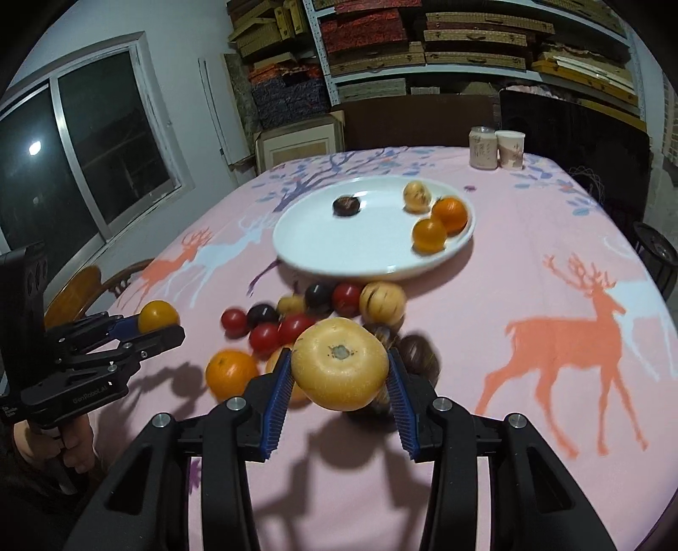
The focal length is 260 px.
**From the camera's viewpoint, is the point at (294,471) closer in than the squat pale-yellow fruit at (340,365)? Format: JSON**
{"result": false}

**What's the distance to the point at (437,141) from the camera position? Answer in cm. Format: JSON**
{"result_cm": 115.5}

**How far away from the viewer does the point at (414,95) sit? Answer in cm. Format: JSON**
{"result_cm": 104.6}

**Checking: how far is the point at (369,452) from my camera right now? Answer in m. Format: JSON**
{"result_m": 0.148}

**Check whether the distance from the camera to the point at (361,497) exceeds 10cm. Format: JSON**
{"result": true}

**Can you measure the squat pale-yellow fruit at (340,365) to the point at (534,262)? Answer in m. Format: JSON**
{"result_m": 0.266}

